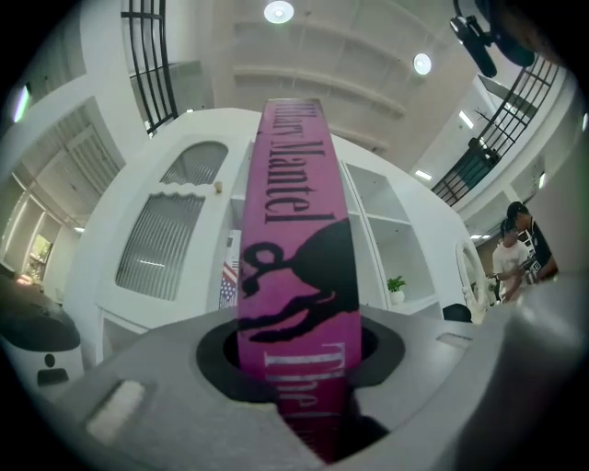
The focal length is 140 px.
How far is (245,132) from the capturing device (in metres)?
1.111

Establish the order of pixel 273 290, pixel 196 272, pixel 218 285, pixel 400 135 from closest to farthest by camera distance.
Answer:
1. pixel 273 290
2. pixel 196 272
3. pixel 218 285
4. pixel 400 135

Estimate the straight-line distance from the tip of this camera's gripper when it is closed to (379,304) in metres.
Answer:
0.308

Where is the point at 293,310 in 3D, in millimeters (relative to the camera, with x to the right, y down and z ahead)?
(-1, 36, 59)

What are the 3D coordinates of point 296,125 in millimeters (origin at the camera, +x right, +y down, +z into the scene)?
(1, -84, 93)

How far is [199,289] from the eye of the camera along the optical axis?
8.19 inches

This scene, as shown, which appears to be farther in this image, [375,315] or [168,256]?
[168,256]

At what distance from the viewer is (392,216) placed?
1.895 feet

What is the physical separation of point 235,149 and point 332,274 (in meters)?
0.523

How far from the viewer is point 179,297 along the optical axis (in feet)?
0.623

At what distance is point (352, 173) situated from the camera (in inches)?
24.11

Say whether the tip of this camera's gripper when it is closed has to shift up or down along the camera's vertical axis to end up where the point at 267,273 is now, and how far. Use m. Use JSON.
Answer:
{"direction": "up", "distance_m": 0.034}

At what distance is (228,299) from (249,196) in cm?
30.2

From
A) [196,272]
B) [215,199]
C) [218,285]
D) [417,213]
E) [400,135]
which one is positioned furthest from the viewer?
[400,135]

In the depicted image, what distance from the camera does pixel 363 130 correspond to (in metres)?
3.192

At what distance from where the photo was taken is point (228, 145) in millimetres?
421

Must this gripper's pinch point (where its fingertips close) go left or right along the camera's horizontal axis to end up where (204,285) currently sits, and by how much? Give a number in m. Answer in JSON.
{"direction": "left", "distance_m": 0.172}

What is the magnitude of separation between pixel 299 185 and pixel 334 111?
13.719 ft

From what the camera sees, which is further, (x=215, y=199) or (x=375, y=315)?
(x=215, y=199)

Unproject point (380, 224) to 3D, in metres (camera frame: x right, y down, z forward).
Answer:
(0.312, -0.032, 0.464)

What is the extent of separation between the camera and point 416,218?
880mm

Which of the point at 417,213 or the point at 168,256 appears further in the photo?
the point at 417,213

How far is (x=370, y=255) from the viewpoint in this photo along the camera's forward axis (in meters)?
0.359

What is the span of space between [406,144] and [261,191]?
5535 mm

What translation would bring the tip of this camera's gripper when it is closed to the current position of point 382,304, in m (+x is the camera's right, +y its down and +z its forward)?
(0.208, 0.125, 0.181)

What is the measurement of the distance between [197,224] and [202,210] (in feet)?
0.125
